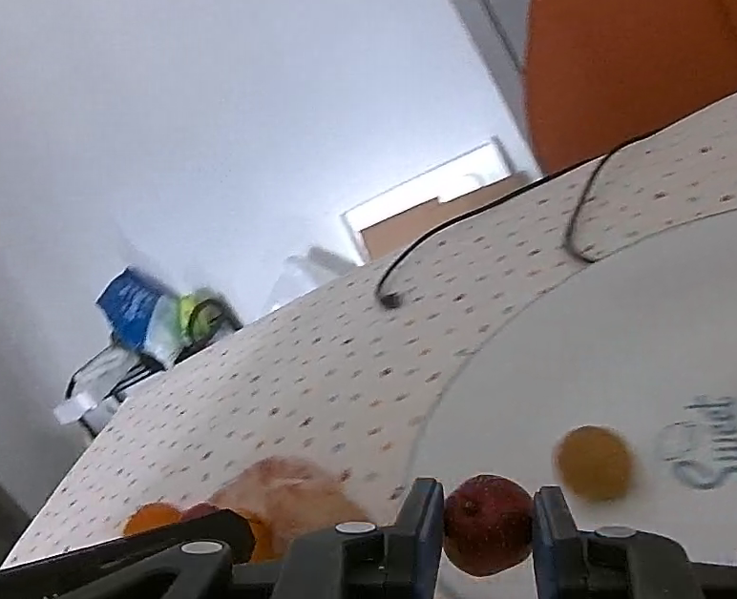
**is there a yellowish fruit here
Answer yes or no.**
Yes.

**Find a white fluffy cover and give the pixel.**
Not in view.

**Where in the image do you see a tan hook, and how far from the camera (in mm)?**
No tan hook in view.

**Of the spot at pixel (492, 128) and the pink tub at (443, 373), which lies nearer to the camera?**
Not in frame.

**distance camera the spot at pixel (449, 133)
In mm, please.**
1747

